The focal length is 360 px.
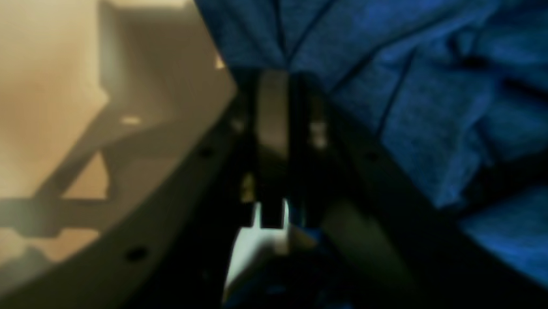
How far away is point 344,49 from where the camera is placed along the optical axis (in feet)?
0.360

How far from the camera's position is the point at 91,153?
5.30 inches

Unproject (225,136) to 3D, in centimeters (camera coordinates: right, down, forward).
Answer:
(-1.2, -0.5, 8.7)

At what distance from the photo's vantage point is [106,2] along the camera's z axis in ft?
0.385

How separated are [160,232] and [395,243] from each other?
3.9 centimetres

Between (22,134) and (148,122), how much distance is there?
0.046 meters

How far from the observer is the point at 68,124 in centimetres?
13.1

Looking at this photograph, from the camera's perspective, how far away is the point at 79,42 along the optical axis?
0.399ft

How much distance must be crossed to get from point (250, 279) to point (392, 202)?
8.9 centimetres

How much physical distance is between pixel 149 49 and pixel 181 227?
0.081 meters

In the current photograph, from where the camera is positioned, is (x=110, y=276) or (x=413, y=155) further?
(x=413, y=155)

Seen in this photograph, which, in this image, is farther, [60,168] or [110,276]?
[60,168]

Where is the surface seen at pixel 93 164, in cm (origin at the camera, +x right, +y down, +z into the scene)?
(-6.7, 0.3, 13.6)

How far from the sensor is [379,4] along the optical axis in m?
0.104

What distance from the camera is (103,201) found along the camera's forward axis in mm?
140

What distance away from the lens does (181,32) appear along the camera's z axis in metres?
0.120

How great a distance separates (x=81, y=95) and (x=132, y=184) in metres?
0.037

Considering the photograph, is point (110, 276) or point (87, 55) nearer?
point (110, 276)

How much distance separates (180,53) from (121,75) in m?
0.022

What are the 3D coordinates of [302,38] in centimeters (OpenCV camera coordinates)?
(0.9, -3.6, 11.0)

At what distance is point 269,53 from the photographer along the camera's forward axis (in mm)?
111
